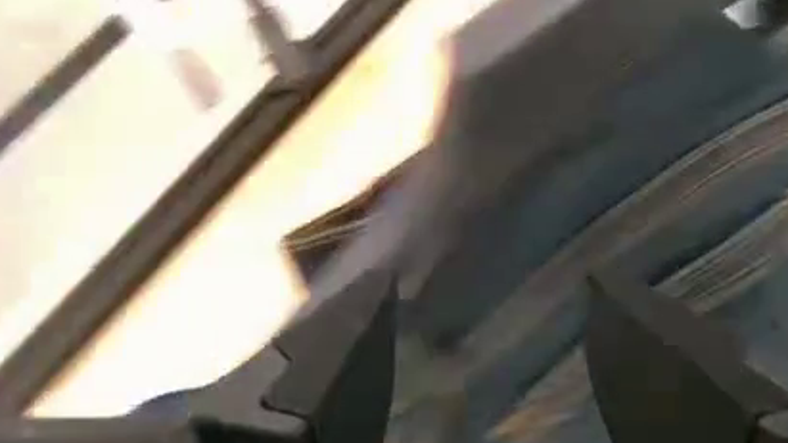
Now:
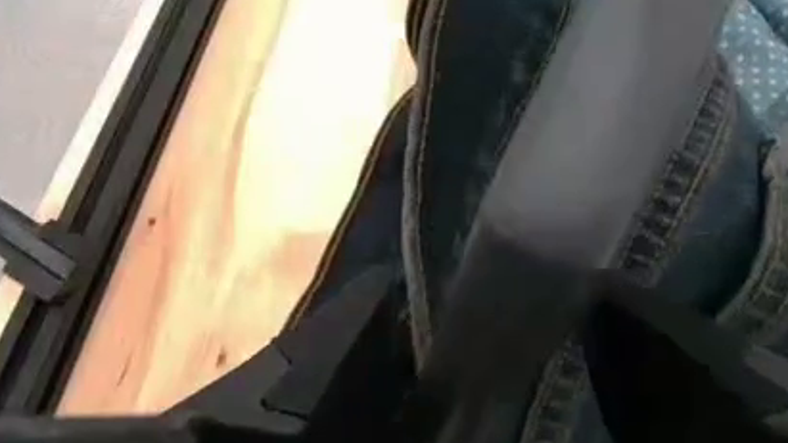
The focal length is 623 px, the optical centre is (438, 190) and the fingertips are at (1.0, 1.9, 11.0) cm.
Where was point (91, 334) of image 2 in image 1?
[299, 124]
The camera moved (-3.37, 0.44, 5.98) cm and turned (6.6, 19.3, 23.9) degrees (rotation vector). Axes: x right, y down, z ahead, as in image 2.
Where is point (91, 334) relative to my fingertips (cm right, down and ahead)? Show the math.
In image 1: (299, 124)
Lens distortion: too large to triangulate
Estimated depth: about 24.2 cm
Right of the camera: about -13.6 cm
Down from the camera: about 5.7 cm
From the fingertips = (right, down, depth) - fingertips = (-13.6, 5.7, 24.2) - (1.0, 1.9, 11.0) = (-14.6, 3.8, 13.2) cm
Between the fingers? no
